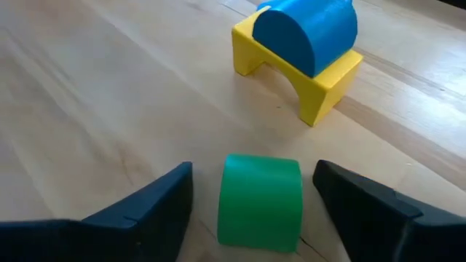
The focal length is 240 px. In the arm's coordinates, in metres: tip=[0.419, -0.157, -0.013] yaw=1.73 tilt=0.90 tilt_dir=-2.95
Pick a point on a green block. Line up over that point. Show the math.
Green block: at (261, 192)
Spot straight below the gripper: (260, 171)
Gap right in the image ~ -0.002 m
Gap up in the image ~ -0.017 m
Image right, in the arm's axes = (cos(yaw), sin(yaw)) = (cos(1.73), sin(1.73)) = (-0.159, 0.987)
Image up, in the arm's axes = (-sin(yaw), cos(yaw)) = (-0.987, -0.159)
Move = gap right * image right + gap up * image up = -0.002 * (-0.159, 0.987) + (-0.017) * (-0.987, -0.159) = (0.017, 0.001) m
Target = tip + move = (0.419, -0.157) + (0.017, 0.001) = (0.436, -0.156) m
Distance to move = sqrt(0.017**2 + 0.001**2) = 0.017 m
Lined up already (within 0.02 m)? 0.017 < 0.02, so yes
